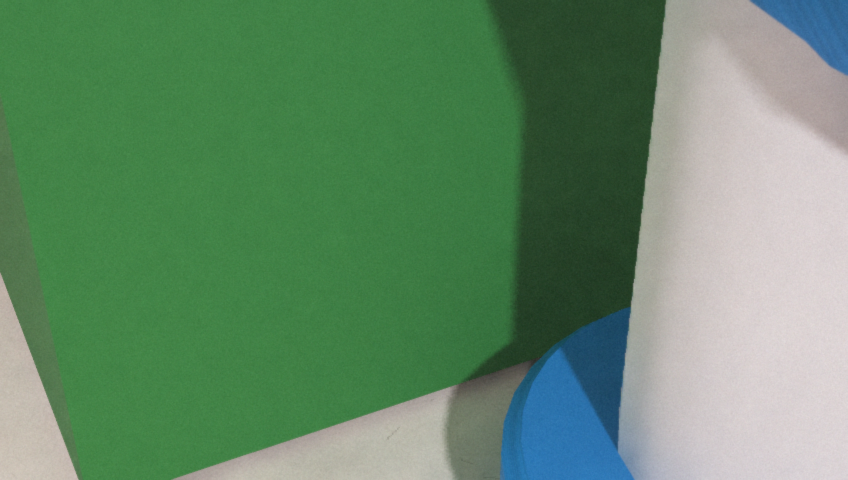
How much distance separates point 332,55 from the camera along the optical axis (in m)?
0.25

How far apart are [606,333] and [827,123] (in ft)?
0.38

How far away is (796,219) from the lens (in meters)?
0.19

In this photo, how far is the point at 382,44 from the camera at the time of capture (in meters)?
0.26

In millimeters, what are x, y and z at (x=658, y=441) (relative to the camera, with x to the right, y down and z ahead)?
(44, 38, 233)

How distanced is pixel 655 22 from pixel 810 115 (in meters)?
0.11

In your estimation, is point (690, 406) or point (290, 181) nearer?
point (690, 406)

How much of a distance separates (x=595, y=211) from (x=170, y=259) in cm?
11.0

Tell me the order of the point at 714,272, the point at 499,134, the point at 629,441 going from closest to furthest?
the point at 714,272 → the point at 629,441 → the point at 499,134

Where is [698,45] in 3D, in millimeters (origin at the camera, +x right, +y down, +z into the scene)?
(43, -30, 192)

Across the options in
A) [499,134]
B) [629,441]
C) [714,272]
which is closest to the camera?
[714,272]

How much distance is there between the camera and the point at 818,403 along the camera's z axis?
207 millimetres

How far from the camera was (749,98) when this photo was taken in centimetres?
18.6

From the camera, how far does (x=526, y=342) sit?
0.33 m

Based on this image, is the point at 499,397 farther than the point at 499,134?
Yes

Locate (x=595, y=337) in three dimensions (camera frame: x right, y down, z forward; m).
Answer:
(0.040, 0.023, 0.285)

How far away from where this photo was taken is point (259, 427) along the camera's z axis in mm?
297

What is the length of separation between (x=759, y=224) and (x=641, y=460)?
0.07 m

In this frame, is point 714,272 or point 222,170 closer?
point 714,272

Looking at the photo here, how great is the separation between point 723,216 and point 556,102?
95 mm

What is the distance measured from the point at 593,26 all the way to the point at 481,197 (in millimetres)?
47

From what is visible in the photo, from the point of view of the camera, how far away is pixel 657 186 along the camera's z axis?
0.21m

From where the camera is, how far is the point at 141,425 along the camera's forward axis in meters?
0.28
